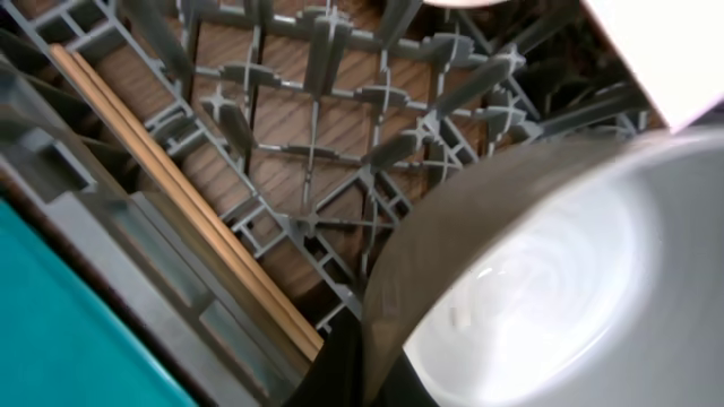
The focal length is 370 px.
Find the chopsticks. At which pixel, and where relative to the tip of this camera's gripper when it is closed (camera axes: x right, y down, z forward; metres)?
(181, 204), offset (-0.089, -0.034, 0.087)

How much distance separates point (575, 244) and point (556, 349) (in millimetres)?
38

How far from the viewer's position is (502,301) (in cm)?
11.9

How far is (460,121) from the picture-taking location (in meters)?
0.229

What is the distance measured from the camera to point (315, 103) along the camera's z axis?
0.211 meters

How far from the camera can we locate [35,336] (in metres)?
0.194

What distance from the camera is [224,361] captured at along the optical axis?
0.396 ft

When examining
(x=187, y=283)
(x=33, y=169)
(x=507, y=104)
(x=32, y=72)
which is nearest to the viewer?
(x=33, y=169)

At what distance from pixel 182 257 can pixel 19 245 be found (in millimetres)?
114

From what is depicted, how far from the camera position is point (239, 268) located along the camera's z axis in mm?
187

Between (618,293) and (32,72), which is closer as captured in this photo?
(618,293)

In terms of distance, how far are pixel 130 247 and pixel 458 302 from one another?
10.9 centimetres

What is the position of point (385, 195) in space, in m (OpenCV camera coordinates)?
(0.013, -0.006, 0.219)

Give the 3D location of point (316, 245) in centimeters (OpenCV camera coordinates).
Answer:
(-2.7, 2.4, 21.6)

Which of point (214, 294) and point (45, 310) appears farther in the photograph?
point (45, 310)

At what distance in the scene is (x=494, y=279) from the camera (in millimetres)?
117

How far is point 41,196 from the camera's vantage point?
110 mm

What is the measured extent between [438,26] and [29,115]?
20.9 cm
